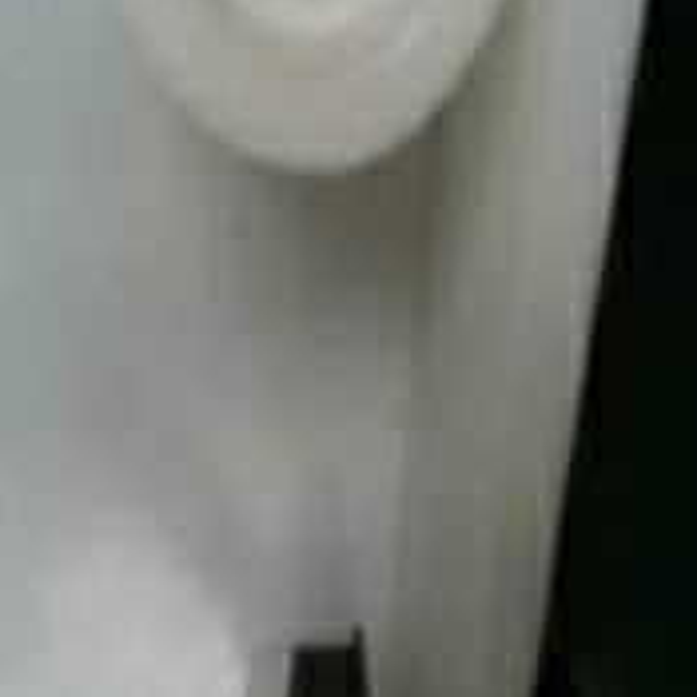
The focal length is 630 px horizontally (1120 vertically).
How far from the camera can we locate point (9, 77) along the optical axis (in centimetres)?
6.7

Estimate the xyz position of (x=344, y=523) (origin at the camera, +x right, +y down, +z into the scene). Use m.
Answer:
(-0.001, 0.013, 0.084)

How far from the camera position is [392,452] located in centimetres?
8.0

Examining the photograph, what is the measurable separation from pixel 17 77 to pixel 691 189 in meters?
0.076

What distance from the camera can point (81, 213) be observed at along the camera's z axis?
71 mm

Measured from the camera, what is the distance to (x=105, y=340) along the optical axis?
75 mm

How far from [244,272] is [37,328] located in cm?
2.3

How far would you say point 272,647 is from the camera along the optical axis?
0.087 m

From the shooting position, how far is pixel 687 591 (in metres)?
0.095

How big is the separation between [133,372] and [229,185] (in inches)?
0.67

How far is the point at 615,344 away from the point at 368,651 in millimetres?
38

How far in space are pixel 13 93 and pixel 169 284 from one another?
0.019 meters

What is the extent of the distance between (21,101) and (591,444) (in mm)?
69

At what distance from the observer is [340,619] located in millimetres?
86

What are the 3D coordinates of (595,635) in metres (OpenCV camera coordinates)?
(0.034, 0.022, 0.086)

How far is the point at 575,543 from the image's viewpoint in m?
0.082

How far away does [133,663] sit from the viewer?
8.4cm

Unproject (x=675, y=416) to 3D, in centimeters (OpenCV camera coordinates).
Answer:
(4.4, 0.5, 8.3)
